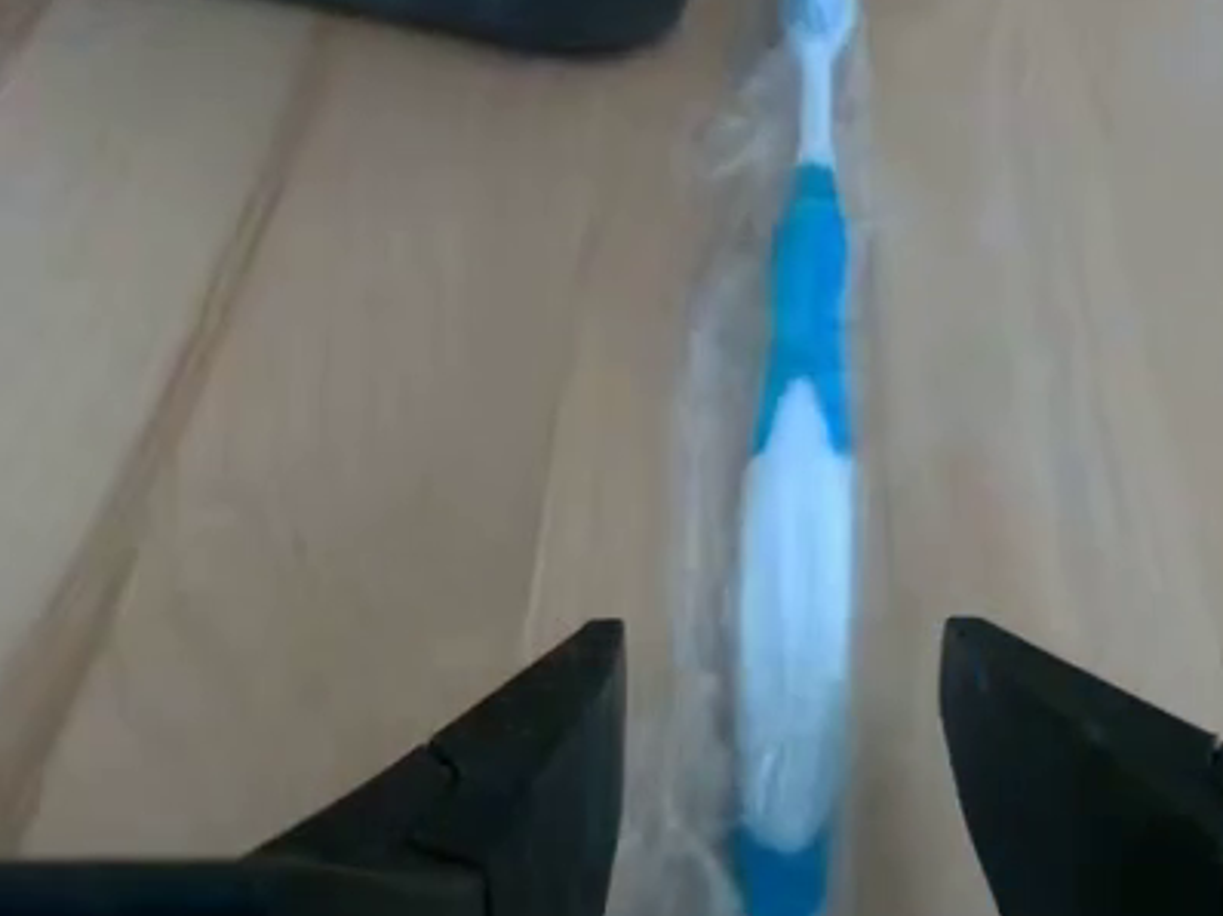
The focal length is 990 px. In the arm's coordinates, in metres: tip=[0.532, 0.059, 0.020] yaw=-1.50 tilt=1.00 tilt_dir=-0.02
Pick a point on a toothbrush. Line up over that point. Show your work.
Toothbrush: at (797, 696)
Spot straight below the gripper: (763, 701)
Offset right in the image ≈ 0.004 m
Offset up in the image ≈ 0.001 m
Image right, in the arm's axes = (cos(yaw), sin(yaw)) = (cos(-1.50), sin(-1.50)) = (0.071, -0.997)
Image up, in the arm's axes = (-sin(yaw), cos(yaw)) = (0.997, 0.071)
Move = offset right · image right + offset up · image up = 0.004 · (0.071, -0.997) + 0.001 · (0.997, 0.071) = (0.001, -0.004) m
Target = tip + move = (0.532, 0.059) + (0.001, -0.004) = (0.533, 0.055) m
Distance to move = √(0.001² + (-0.004)²) = 0.004 m
Lined up before the move (within 0.02 m)? 0.004 < 0.02, so yes
